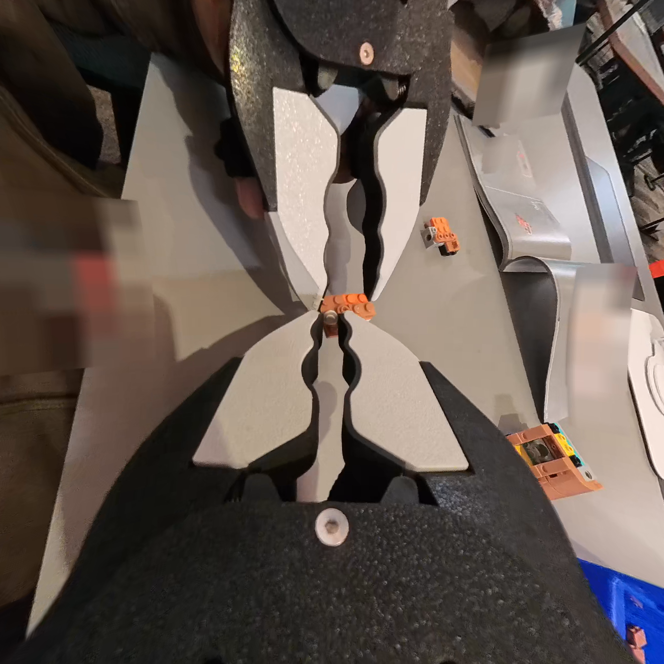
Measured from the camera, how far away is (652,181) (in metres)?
3.760

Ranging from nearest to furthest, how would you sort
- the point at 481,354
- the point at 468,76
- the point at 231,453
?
the point at 231,453
the point at 481,354
the point at 468,76

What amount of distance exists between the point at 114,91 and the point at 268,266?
273 millimetres

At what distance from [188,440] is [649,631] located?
467mm

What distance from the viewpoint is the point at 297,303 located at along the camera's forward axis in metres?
0.182

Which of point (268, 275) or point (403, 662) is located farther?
point (268, 275)

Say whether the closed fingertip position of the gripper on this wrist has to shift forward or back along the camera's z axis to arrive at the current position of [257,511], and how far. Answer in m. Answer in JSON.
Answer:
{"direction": "back", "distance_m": 0.093}

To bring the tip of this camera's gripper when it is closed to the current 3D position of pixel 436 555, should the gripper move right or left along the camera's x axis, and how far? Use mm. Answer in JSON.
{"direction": "right", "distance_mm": 18}

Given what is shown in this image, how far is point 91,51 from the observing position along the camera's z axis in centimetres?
25.2

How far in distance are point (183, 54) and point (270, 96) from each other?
0.136 metres

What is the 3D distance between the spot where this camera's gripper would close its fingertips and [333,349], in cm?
4.6

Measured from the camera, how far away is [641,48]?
5.363ft

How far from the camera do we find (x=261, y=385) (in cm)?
8.4

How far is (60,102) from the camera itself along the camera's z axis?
0.170 m

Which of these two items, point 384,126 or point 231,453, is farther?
point 384,126

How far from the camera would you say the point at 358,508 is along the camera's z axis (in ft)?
0.174

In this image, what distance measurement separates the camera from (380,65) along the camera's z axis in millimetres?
107

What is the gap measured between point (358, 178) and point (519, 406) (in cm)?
24.3

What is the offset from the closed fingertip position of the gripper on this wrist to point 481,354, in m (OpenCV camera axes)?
(0.135, 0.029, 0.106)

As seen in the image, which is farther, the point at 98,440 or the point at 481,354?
the point at 481,354

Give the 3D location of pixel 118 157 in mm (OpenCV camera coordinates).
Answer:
(-288, -236, 376)

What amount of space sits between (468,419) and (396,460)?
25 millimetres

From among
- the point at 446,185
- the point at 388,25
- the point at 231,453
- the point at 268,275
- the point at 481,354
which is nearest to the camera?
the point at 231,453

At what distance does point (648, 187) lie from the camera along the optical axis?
12.323 feet

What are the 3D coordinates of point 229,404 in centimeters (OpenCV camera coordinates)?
(-2.9, 2.0, 7.8)

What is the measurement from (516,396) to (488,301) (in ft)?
0.303

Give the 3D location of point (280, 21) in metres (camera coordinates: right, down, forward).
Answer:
(-0.017, -0.102, 0.091)
